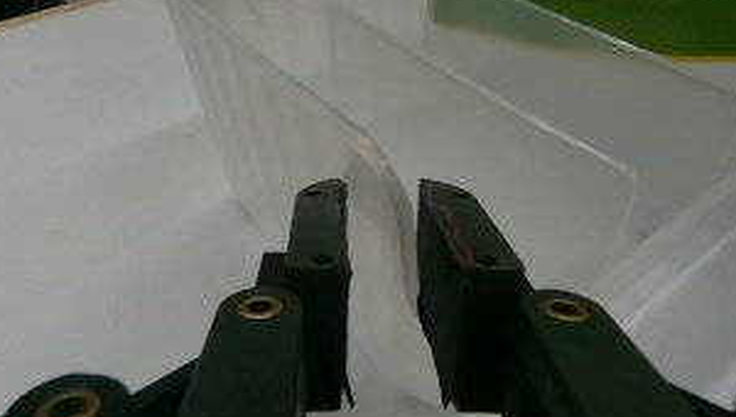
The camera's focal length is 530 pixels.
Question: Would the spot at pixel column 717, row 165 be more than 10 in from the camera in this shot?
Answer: No.

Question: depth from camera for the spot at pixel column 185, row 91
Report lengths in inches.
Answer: Approximately 10.4 in.

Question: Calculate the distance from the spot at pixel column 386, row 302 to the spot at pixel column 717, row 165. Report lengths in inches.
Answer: Approximately 4.4 in.

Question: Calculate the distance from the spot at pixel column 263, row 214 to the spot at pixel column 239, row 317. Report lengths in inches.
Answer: Approximately 4.5 in.

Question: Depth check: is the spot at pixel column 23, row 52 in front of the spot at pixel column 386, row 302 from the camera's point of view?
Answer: No.

